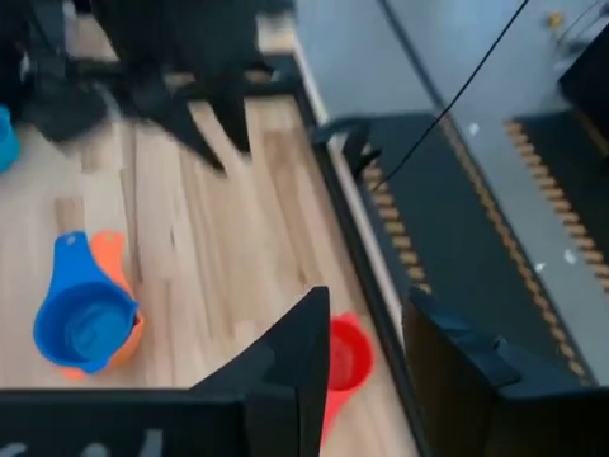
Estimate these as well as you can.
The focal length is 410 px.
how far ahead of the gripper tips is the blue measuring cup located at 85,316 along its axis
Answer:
25.1 cm ahead.
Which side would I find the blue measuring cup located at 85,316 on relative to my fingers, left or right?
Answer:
Left.
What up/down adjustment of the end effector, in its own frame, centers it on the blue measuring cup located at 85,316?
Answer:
You'd move 16.5 cm down.
